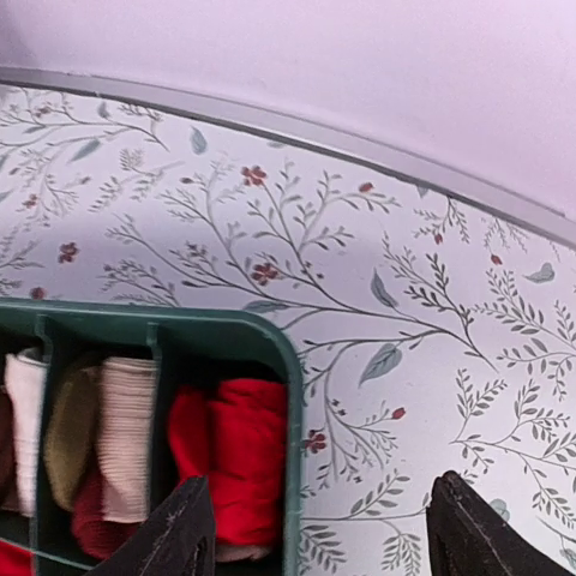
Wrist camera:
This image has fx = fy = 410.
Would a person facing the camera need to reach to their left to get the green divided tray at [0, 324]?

no

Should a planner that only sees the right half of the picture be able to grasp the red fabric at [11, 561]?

no

